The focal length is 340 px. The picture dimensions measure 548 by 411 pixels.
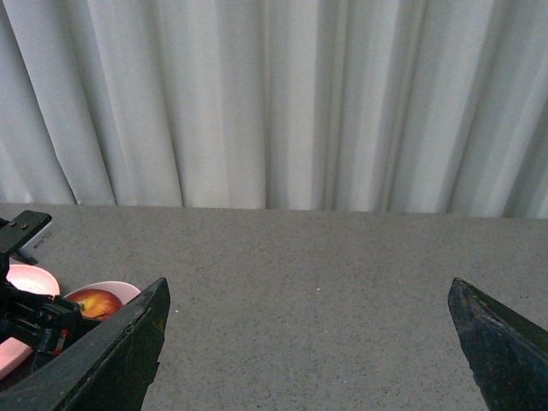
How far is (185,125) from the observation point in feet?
2.096

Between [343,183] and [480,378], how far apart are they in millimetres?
647

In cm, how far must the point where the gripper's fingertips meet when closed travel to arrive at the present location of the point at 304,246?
50.6

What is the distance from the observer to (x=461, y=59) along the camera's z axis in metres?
0.558

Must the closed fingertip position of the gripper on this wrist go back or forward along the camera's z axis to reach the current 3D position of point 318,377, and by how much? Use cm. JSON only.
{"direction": "forward", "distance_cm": 28.5}

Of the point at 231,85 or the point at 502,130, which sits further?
the point at 502,130

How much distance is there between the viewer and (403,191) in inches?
28.54

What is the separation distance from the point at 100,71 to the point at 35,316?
0.462m

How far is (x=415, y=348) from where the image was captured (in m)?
0.417

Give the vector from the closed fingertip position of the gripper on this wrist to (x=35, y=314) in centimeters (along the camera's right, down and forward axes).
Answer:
(-20.8, 6.5, 18.2)

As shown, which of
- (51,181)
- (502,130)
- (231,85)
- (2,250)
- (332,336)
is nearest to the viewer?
(2,250)

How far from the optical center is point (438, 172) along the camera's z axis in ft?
2.194

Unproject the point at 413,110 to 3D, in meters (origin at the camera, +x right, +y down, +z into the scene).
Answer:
(0.263, -0.188, 0.644)

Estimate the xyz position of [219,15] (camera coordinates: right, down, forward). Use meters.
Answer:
(-0.084, -0.298, 0.521)

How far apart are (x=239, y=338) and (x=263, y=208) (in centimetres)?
34.2

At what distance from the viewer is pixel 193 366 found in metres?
0.396

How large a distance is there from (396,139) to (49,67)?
0.633 metres

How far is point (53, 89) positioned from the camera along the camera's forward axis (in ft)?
1.896

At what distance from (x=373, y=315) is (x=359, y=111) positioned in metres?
0.368

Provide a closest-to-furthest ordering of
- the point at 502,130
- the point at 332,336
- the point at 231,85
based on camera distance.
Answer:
the point at 332,336 < the point at 231,85 < the point at 502,130

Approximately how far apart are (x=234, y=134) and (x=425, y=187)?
1.306 feet

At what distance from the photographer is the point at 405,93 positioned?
626 millimetres

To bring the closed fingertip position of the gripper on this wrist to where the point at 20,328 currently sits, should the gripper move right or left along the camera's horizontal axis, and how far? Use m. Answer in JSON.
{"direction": "left", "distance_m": 0.217}

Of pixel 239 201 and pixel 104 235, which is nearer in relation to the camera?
pixel 104 235

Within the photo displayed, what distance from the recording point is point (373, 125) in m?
0.627

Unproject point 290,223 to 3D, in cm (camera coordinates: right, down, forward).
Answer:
(3.2, 2.6, 66.9)

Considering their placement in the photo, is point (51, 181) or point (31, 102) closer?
point (31, 102)
